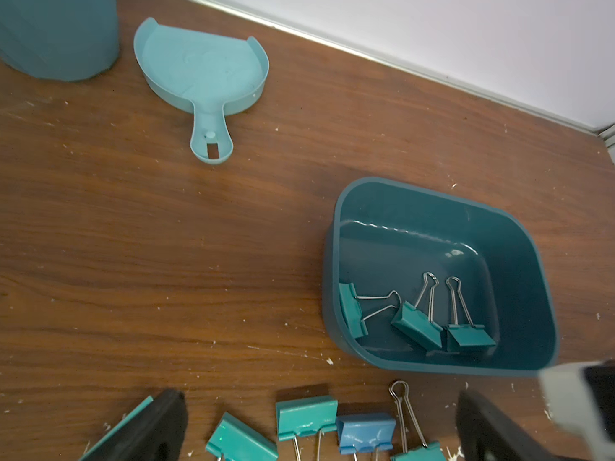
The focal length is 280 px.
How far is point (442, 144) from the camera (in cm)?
44.3
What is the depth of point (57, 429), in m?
0.199
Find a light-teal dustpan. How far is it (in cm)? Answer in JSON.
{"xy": [205, 71], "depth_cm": 33.7}
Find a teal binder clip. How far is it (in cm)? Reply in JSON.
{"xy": [306, 418], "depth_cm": 24.0}
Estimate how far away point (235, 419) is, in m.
0.227
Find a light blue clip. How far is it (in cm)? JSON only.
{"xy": [365, 431], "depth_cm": 25.0}
